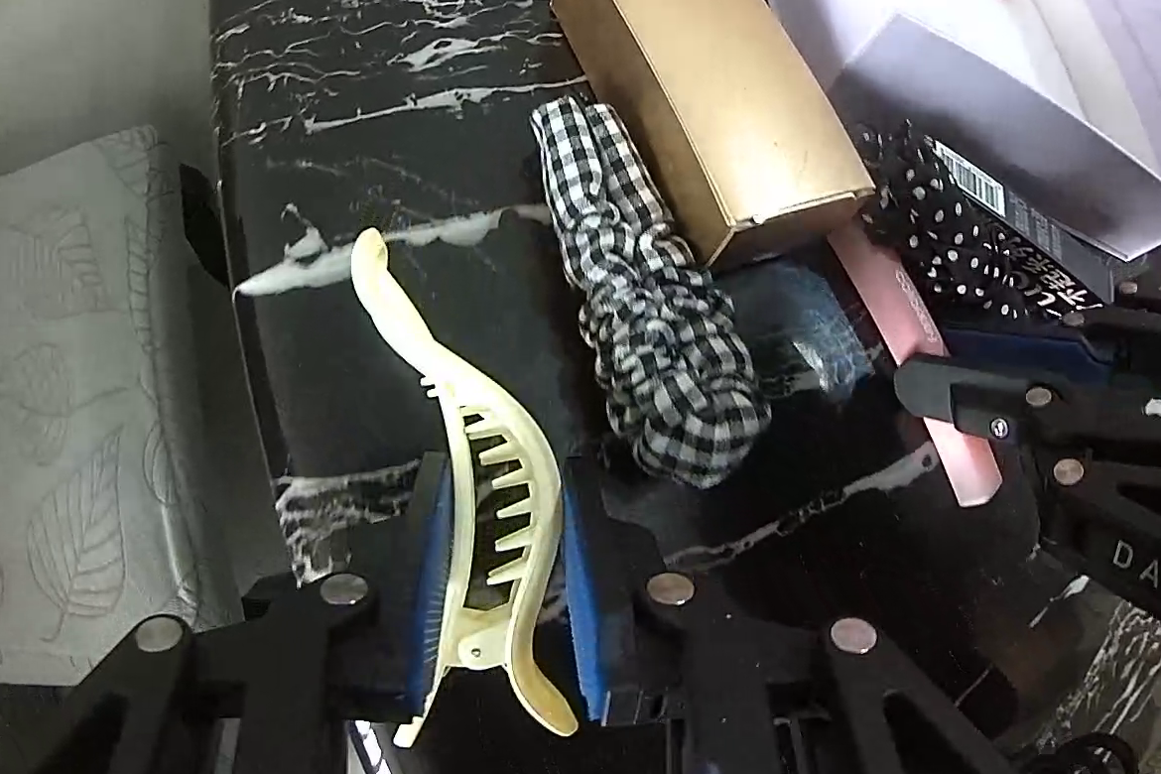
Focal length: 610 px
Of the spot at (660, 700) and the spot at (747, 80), the spot at (747, 80) is lower.
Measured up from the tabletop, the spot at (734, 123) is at 37 millimeters.
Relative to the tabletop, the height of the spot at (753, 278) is 0 millimeters.
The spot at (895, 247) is 15 millimeters above the tabletop.
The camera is 138 millimeters above the tabletop.
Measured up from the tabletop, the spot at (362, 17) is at 0 millimeters.
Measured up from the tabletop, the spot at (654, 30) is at 37 millimeters.
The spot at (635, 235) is 19 millimeters above the tabletop.
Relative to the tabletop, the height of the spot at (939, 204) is 32 millimeters.
